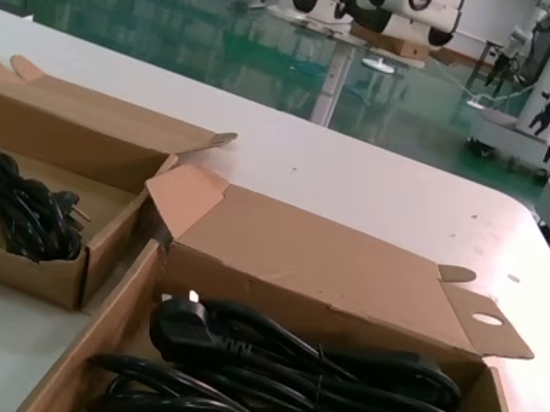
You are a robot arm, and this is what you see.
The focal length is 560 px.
- I'd like to know the distance between pixel (x=84, y=56) and pixel (x=345, y=291). Give it in centimetres.
- 58.9 cm
- What's the camera depth reading for pixel (x=525, y=301) in centimetres?
- 57.1 cm
- At what distance from the camera does pixel (x=431, y=10) appear in centimetres?
- 162.6 cm
